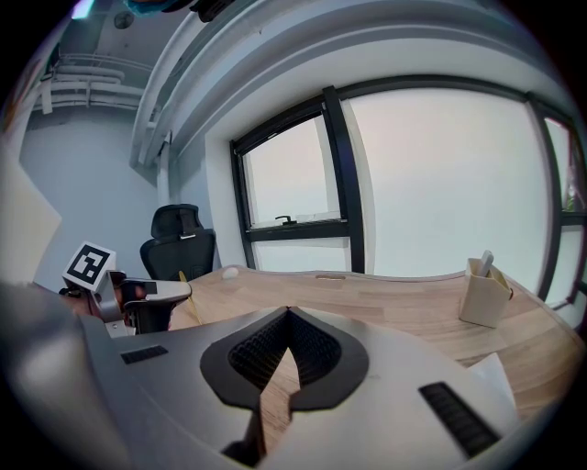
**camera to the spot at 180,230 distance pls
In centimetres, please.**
The z-distance from the camera to the spot at 180,230 is 62.6 cm.

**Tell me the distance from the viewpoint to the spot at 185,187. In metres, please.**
The estimated depth of the spot at 185,187 from the camera is 1.087 m.

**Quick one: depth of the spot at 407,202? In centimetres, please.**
Measured from the camera, the spot at 407,202 is 60.6 cm away.

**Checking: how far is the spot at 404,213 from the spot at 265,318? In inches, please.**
Straight-line distance, the spot at 404,213 to the spot at 265,318: 32.9 in.

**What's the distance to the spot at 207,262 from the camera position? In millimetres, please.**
From where the picture was taken, the spot at 207,262 is about 862 mm away.

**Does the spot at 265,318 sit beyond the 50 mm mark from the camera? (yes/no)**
Yes.

